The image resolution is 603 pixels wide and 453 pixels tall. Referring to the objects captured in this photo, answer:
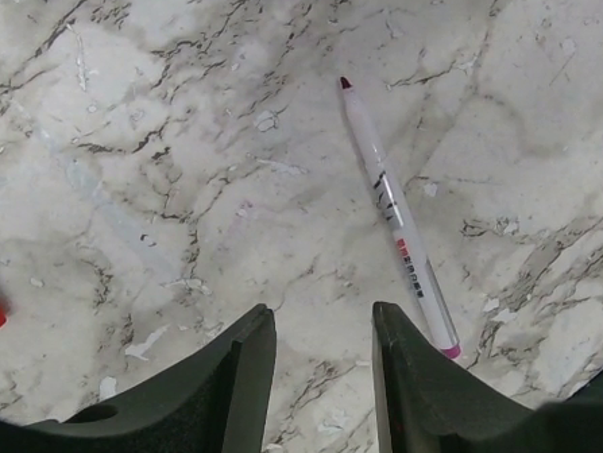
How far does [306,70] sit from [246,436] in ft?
0.434

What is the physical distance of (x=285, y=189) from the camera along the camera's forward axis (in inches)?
8.02

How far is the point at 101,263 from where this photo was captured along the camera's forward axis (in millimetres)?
196

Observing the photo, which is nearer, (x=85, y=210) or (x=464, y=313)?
(x=85, y=210)

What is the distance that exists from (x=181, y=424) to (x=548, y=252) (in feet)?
0.706

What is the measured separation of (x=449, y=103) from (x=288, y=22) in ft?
0.231

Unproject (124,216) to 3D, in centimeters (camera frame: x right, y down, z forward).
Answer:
(-6.2, -0.3, 19.4)

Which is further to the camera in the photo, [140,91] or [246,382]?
[140,91]

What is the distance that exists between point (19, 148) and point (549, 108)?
0.664 feet

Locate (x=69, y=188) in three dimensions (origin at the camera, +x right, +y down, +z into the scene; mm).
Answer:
(-79, -13, 187)

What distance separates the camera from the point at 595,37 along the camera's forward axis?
21.4 centimetres

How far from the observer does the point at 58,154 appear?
0.602ft

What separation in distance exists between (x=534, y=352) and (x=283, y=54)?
187 mm

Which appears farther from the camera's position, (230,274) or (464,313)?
(464,313)

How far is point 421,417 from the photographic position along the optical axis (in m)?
0.071

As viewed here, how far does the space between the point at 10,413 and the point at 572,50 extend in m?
0.265

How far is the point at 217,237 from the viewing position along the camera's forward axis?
20.3 cm

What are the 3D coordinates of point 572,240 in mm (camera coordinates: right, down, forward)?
(129, 7, 241)

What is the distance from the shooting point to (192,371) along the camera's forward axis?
9.5 cm

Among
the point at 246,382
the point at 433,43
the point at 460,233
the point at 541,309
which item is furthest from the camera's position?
the point at 541,309

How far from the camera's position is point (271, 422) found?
0.759 feet

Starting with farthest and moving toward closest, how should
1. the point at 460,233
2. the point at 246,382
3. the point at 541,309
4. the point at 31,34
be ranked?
the point at 541,309
the point at 460,233
the point at 31,34
the point at 246,382

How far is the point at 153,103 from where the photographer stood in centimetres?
18.5
